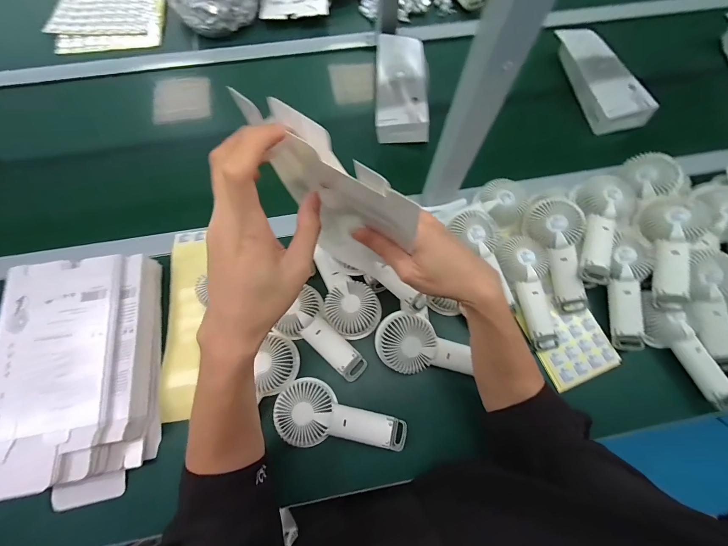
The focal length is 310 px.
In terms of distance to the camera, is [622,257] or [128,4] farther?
[128,4]

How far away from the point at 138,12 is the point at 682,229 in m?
1.124

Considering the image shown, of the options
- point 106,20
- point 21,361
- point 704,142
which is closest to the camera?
point 21,361

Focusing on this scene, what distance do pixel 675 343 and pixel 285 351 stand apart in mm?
571

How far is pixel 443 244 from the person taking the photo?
0.272m

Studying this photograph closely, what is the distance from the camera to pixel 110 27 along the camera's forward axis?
0.676 meters

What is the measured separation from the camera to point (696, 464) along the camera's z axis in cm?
110.7

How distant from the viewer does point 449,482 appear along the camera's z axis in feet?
1.129

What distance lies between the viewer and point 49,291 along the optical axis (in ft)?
1.421

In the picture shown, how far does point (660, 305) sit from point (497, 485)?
1.243 feet

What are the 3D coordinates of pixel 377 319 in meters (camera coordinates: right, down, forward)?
(0.021, 0.072, 0.484)

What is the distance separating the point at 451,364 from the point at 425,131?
42.1cm

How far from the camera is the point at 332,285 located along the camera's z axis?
485mm

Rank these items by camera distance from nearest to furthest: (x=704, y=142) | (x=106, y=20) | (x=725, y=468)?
(x=106, y=20) < (x=704, y=142) < (x=725, y=468)

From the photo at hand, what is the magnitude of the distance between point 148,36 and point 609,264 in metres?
1.007

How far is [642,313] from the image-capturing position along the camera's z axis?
18.59 inches

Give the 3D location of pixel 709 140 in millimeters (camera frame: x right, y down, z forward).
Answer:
(853, -325, 771)

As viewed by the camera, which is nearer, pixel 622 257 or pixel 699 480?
pixel 622 257

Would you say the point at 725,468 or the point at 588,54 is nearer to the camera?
the point at 588,54

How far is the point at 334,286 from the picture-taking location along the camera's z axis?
1.580ft

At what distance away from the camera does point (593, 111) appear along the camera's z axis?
2.023 feet

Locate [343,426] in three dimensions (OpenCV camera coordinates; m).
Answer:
(-0.028, 0.206, 0.420)

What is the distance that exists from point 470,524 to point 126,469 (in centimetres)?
43.2
